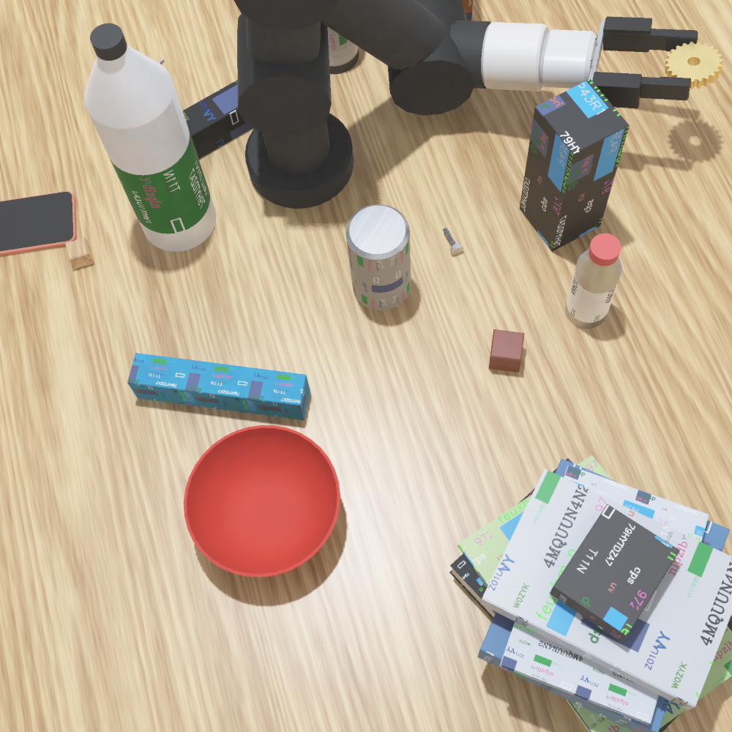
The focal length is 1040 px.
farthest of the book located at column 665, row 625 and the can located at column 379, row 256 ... The can.
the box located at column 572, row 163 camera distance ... 103 cm.
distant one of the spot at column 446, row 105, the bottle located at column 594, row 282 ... The spot at column 446, row 105.
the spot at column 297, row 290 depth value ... 119 cm.
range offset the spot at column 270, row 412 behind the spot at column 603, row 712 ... 19 cm.
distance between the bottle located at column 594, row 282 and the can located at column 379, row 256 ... 22 cm.
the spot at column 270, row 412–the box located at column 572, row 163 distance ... 40 cm.
